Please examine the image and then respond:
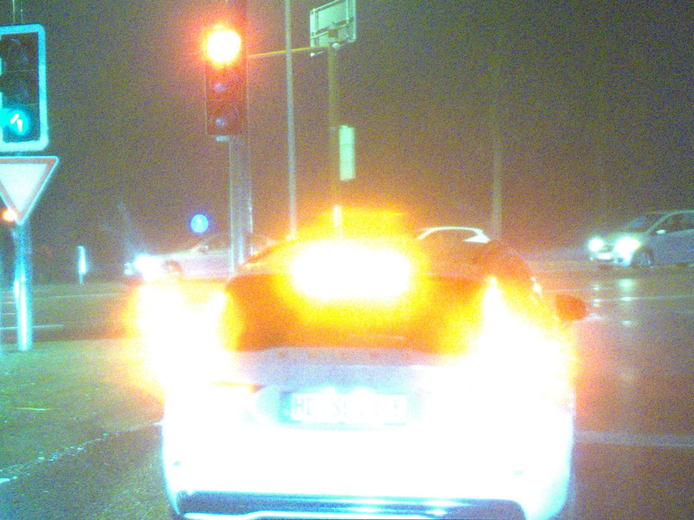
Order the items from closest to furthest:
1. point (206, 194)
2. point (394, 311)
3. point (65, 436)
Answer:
point (394, 311)
point (65, 436)
point (206, 194)

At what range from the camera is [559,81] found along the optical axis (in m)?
50.6

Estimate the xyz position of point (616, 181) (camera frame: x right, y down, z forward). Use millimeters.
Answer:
(11997, -3468, 66055)

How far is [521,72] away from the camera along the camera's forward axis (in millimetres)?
51019

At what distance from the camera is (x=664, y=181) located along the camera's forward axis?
65976 millimetres

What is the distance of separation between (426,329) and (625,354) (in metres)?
10.4

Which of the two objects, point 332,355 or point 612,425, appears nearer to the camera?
point 332,355

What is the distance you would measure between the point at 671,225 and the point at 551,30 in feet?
50.3

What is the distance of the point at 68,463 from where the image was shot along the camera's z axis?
32.4 ft

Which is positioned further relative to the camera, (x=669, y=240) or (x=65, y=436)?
(x=669, y=240)

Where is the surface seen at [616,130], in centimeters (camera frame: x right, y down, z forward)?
(1206, -577, 6631)

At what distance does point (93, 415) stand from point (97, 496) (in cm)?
260

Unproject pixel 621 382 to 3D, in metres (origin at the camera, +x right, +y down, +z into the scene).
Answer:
(2.59, 1.15, 13.97)

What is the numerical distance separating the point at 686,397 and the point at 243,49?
26418 millimetres

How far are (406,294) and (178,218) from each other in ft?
150

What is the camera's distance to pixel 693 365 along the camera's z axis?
15218 millimetres

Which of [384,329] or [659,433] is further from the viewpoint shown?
[659,433]

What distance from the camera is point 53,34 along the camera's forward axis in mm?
15828

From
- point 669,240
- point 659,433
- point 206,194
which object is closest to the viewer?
point 659,433

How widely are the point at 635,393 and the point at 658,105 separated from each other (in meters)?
53.3

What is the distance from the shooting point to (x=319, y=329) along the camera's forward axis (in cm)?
638

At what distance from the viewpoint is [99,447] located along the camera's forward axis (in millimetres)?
10169

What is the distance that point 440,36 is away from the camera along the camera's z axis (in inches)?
2078
